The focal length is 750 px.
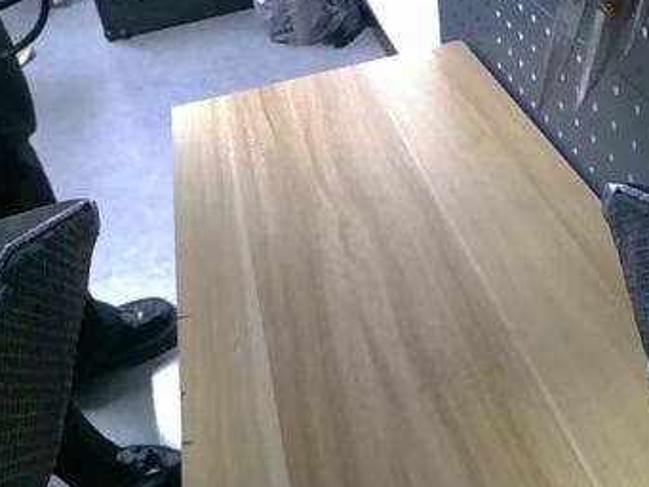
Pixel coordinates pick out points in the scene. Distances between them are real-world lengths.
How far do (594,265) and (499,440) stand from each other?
135mm

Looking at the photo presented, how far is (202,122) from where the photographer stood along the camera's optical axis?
67.9cm

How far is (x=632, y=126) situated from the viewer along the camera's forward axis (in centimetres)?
45.5

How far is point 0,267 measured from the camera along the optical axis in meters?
0.073

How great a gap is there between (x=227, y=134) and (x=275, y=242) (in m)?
0.167

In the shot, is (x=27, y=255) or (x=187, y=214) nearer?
(x=27, y=255)

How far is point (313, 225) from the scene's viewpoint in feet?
1.768

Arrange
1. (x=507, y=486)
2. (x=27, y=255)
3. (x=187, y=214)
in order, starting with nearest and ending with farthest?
(x=27, y=255)
(x=507, y=486)
(x=187, y=214)

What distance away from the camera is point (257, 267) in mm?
516

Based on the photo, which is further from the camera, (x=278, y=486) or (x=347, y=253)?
(x=347, y=253)

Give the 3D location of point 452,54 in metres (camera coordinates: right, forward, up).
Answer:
(0.119, 0.695, 0.178)

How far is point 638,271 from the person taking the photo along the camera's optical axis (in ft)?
0.326

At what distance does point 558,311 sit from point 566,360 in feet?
0.115

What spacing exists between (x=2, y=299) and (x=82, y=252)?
0.092 feet

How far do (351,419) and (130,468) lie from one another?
30.75 inches

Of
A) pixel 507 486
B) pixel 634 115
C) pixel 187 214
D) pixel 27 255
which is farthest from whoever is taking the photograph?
pixel 187 214

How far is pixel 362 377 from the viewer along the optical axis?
425 mm

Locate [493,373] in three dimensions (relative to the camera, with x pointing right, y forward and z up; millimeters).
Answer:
(89, 411, -68)

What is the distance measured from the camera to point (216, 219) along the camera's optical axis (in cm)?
56.6

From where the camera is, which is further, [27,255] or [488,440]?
[488,440]

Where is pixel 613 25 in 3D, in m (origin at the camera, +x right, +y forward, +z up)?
(0.143, 0.368, 0.108)

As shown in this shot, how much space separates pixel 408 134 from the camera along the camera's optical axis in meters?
0.605

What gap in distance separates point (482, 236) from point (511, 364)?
0.349 ft
